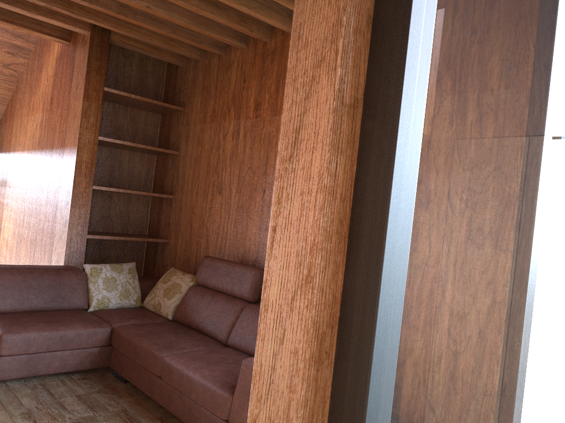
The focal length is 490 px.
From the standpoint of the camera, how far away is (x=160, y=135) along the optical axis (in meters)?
4.47

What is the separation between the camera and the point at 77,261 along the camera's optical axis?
12.1 feet

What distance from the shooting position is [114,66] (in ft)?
13.7

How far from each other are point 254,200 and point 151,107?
4.92ft

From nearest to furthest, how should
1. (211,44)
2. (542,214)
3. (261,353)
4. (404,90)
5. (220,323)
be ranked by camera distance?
(542,214), (404,90), (261,353), (220,323), (211,44)

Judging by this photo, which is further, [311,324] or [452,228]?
[311,324]

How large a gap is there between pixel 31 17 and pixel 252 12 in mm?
1947

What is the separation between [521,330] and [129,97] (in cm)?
386

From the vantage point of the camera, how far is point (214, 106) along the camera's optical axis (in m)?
3.85

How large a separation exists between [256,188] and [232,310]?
0.89m

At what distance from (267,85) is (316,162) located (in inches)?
114

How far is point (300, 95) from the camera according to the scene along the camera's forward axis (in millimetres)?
664

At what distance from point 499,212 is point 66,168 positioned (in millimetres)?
3780

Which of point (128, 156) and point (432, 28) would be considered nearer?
point (432, 28)

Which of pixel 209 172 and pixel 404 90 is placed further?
pixel 209 172

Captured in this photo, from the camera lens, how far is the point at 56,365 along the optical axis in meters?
2.81

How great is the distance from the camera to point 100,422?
2.36m

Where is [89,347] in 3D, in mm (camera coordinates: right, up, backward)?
(-1207, -801, -2932)

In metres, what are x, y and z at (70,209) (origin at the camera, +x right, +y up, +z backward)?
(-1.63, 0.04, -3.62)

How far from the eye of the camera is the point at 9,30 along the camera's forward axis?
450 centimetres

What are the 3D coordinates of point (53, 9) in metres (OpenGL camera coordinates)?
(-1.58, 1.37, -3.26)

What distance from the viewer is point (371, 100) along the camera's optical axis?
2.11 feet

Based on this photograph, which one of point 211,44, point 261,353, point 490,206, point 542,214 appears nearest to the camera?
point 542,214
